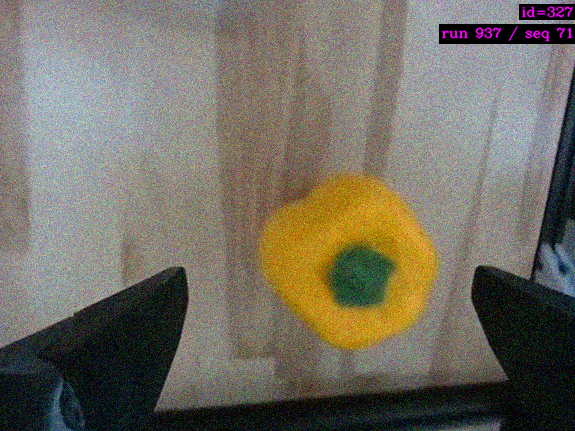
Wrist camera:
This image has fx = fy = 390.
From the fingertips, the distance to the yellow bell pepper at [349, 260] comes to six centimetres.
